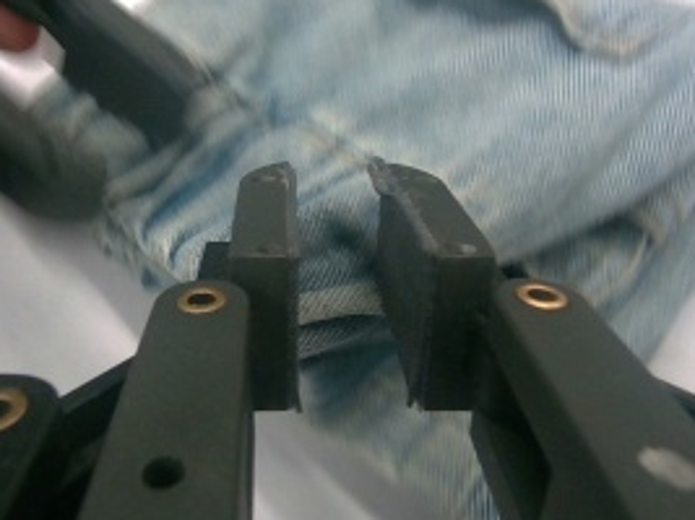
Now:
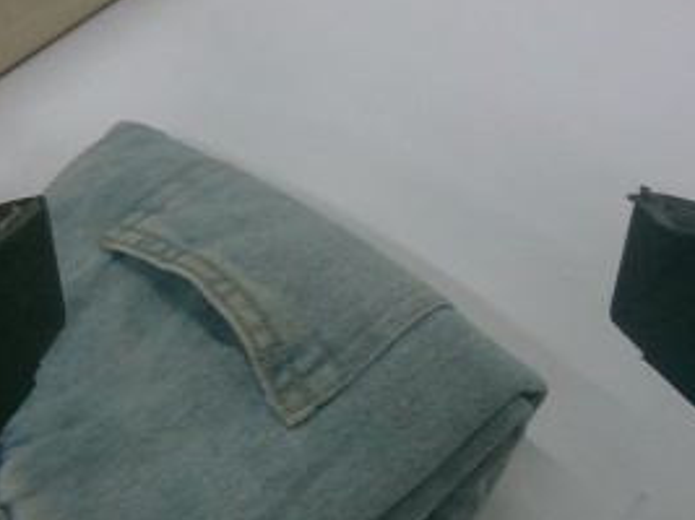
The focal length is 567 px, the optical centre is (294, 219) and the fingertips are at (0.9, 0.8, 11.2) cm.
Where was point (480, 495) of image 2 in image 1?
out of view
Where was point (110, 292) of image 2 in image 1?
[351, 4]
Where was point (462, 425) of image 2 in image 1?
out of view
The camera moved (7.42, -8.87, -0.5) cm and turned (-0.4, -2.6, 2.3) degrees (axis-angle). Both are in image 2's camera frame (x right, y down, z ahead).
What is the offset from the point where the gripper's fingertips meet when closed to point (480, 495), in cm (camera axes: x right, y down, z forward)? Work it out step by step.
Match in image 1: out of view, so can't triangulate
Depth ~ 15.1 cm
Right of the camera = (x - centre x) * depth / focal length = (480 - 294) * 15.1 / 567 = 5.0 cm
Down from the camera = (y - centre y) * depth / focal length = (495 - 219) * 15.1 / 567 = 7.4 cm
From the fingertips = (right, down, depth) - fingertips = (5.0, 7.4, 15.1) - (0.9, 0.8, 11.2) = (4.1, 6.6, 3.9) cm
Between the fingers? no
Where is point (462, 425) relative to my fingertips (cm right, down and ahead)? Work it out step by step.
Match in image 1: out of view, so can't triangulate
Depth ~ 13.6 cm
Right of the camera = (x - centre x) * depth / focal length = (462 - 294) * 13.6 / 567 = 4.0 cm
Down from the camera = (y - centre y) * depth / focal length = (425 - 219) * 13.6 / 567 = 4.9 cm
From the fingertips = (right, down, depth) - fingertips = (4.0, 4.9, 13.6) - (0.9, 0.8, 11.2) = (3.1, 4.1, 2.4) cm
Between the fingers? no
